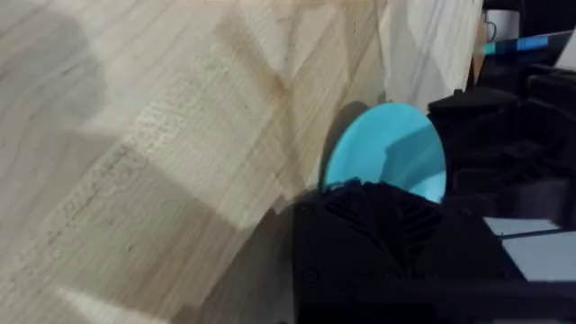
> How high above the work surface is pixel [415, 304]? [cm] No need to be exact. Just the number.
8
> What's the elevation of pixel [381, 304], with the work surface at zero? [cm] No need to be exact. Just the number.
7
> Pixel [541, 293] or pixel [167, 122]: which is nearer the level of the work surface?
pixel [167, 122]
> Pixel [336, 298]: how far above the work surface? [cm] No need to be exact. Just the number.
6
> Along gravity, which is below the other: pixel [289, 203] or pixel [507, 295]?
pixel [289, 203]
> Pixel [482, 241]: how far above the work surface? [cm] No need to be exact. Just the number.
9
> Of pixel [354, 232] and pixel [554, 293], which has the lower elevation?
pixel [354, 232]
